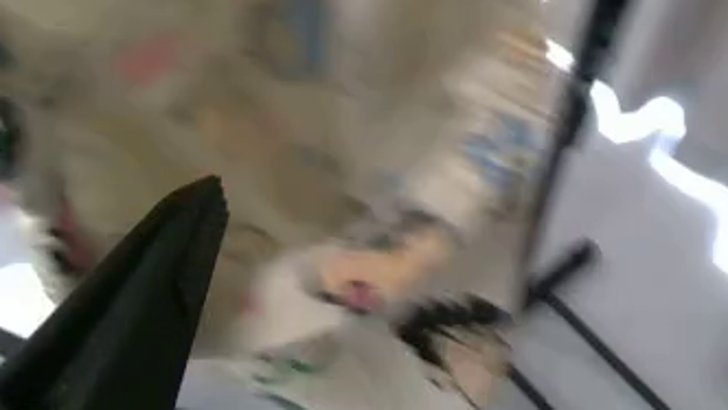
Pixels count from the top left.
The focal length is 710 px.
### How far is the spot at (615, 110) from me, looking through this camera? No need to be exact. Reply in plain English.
The distance between the lens and the spot at (615, 110) is 1.30 m.

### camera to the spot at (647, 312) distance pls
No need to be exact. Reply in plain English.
From the viewpoint of this photo, the spot at (647, 312) is 1.12 m away.

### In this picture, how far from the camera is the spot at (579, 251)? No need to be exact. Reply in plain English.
By my estimate, the spot at (579, 251) is 1.18 m from the camera.

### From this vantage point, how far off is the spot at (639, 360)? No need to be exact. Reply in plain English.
From where the picture was taken, the spot at (639, 360) is about 1.08 m away.

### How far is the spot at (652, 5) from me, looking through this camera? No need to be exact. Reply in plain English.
The spot at (652, 5) has a depth from the camera of 1.13 m.

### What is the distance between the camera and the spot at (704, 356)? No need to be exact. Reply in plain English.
Seen from the camera, the spot at (704, 356) lies at a depth of 1.08 m.

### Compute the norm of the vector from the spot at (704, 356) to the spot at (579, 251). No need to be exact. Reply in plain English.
The spot at (579, 251) lies at a distance from the spot at (704, 356) of about 0.26 m.

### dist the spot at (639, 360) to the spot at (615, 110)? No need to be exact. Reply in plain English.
Measured point to point, the spot at (639, 360) and the spot at (615, 110) are 0.48 m apart.

